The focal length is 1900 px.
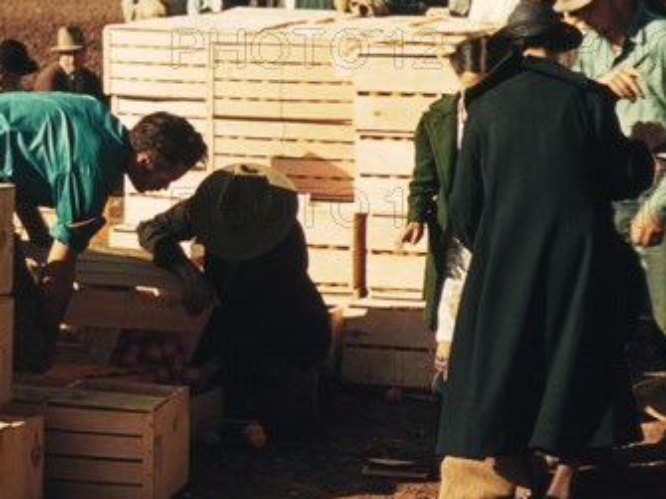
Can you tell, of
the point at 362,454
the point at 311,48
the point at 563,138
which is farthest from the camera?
the point at 311,48

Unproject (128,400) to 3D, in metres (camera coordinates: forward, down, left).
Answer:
(7.68, 0.61, 0.83)

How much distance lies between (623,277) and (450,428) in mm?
854

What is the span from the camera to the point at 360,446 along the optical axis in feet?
28.2

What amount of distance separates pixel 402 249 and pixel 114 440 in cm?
244

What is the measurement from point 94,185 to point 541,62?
6.33ft

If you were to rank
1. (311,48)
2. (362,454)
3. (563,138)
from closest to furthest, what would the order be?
(563,138) < (362,454) < (311,48)

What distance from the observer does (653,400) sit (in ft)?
28.8

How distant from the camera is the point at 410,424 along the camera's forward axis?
8.95 m

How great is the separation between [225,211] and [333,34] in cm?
183

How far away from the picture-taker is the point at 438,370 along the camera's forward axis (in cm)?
821

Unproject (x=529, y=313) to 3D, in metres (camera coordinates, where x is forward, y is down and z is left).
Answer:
(6.86, 0.23, -0.71)

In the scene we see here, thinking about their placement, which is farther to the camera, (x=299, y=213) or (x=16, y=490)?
(x=299, y=213)

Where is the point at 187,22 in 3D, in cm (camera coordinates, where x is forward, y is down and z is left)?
(1100, -131, 84)

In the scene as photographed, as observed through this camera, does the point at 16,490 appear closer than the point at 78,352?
Yes

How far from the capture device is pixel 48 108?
782cm

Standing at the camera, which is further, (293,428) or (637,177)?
(293,428)

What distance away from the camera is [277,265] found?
8771 millimetres

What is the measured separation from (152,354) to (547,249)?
8.60ft

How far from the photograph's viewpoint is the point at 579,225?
6.83 m

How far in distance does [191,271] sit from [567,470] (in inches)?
87.4

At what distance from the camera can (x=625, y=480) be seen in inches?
314

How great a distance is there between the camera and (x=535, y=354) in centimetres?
691
